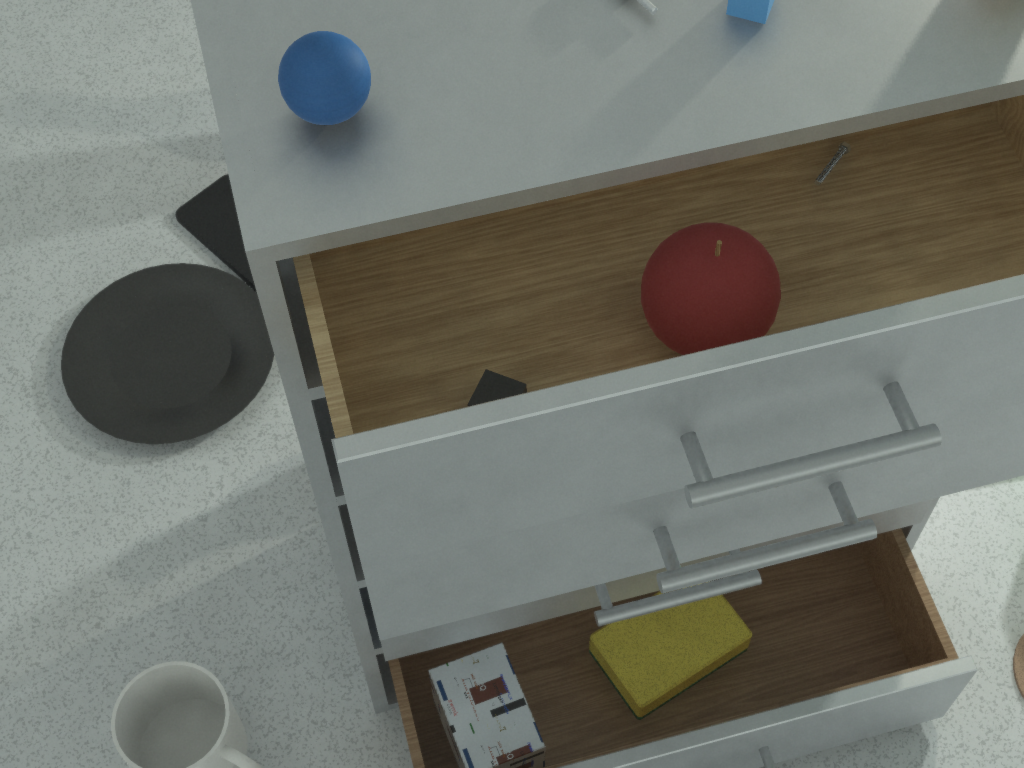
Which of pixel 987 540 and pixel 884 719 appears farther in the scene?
pixel 987 540

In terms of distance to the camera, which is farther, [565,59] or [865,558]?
[865,558]

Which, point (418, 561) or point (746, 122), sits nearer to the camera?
point (746, 122)

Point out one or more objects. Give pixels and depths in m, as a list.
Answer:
- bolt [833, 162]: 0.837 m
- ball [324, 78]: 0.667 m

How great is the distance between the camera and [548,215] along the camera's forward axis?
0.826m

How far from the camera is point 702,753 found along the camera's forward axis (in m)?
1.094

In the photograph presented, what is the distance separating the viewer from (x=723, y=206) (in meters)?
0.828

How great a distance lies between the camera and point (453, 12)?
2.420 ft

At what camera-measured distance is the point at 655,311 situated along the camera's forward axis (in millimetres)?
743

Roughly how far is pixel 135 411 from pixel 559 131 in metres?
0.767

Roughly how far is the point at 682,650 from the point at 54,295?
0.695m

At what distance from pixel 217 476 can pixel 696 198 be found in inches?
25.47

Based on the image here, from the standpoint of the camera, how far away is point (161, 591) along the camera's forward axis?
127.4 centimetres

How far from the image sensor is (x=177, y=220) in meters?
1.473

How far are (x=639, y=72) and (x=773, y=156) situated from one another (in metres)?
0.157

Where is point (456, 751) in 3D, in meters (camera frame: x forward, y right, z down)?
(1.140, -0.043, 0.282)

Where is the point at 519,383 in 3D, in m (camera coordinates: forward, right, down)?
(0.745, 0.004, 0.000)

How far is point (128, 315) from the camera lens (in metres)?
1.412
